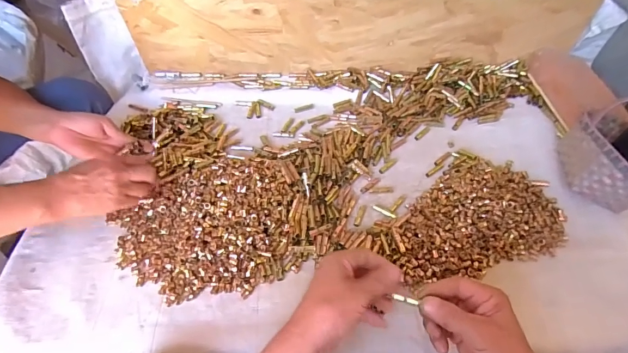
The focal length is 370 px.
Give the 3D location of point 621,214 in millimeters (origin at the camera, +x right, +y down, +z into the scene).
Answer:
(471, 59, 541)

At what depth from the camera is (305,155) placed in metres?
0.636

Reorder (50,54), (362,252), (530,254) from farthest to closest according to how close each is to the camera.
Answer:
(50,54) > (530,254) > (362,252)

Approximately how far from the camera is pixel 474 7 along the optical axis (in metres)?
0.666

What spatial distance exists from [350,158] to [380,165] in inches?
2.17

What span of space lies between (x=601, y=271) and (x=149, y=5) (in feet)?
2.794

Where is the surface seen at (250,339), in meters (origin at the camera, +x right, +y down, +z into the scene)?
(-0.080, 0.205, 0.466)

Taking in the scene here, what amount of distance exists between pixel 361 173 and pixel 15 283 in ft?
1.733

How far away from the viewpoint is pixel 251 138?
0.708 meters

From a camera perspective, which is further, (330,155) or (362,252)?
(330,155)

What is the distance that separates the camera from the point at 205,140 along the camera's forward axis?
27.07 inches

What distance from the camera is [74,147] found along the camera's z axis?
643mm

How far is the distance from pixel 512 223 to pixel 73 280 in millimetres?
638

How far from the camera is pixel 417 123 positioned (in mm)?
709

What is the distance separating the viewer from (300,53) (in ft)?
2.512

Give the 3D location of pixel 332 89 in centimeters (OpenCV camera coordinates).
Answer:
(4.0, -18.5, 77.7)

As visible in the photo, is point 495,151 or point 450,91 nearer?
point 495,151

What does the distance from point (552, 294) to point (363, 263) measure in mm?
294

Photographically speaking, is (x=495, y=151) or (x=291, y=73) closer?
(x=495, y=151)

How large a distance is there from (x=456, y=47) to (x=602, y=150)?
0.350m

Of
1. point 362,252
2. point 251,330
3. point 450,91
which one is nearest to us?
point 362,252

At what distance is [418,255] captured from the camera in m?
0.520

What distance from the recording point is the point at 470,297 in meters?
0.392
